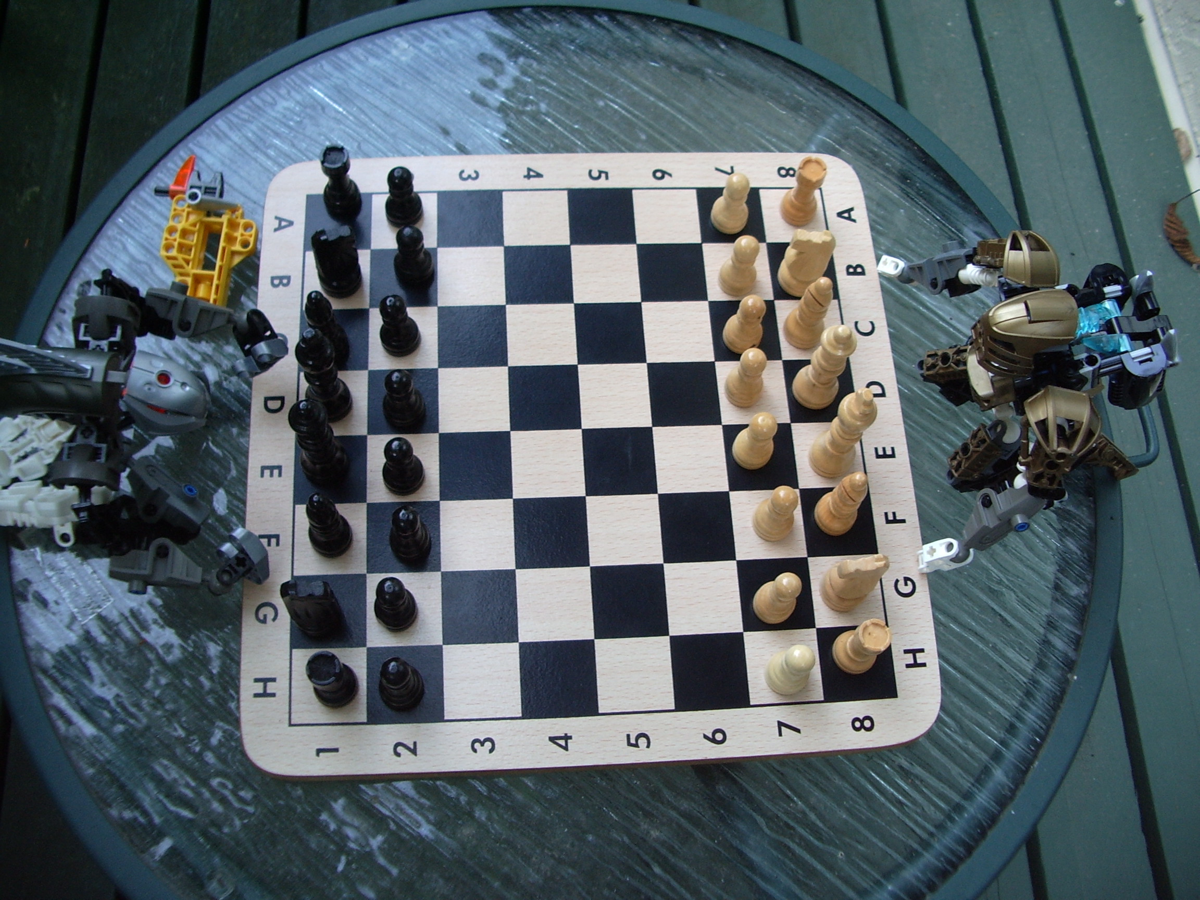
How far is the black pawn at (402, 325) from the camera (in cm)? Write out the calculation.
Edge pixels: (384, 297), (407, 354)
Actual size ≈ 2.8 cm
Size in the image = √((407 - 384)² + (354 - 297)²) = 61 px
Focal length ≈ 1210 px
Distance from the camera = focal length · actual size / size in the image = 1210 · 2.8 / 61 = 55.5 cm
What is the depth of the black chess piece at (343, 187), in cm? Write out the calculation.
Edge pixels: (326, 146), (349, 219)
Actual size ≈ 3.4 cm
Size in the image = √((349 - 326)² + (219 - 146)²) = 77 px
Distance from the camera = focal length · actual size / size in the image = 1210 · 3.4 / 77 = 53.4 cm
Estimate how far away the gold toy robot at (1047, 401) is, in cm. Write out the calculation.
Edge pixels: (964, 247), (964, 566)
Actual size ≈ 13.3 cm
Size in the image = 566 - 247 = 319 px
Distance from the camera = focal length · actual size / size in the image = 1210 · 13.3 / 319 = 50.4 cm
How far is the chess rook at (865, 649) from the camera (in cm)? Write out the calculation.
Edge pixels: (835, 663), (890, 632)
Actual size ≈ 2.5 cm
Size in the image = √((890 - 835)² + (663 - 632)²) = 63 px
Distance from the camera = focal length · actual size / size in the image = 1210 · 2.5 / 63 = 48.0 cm
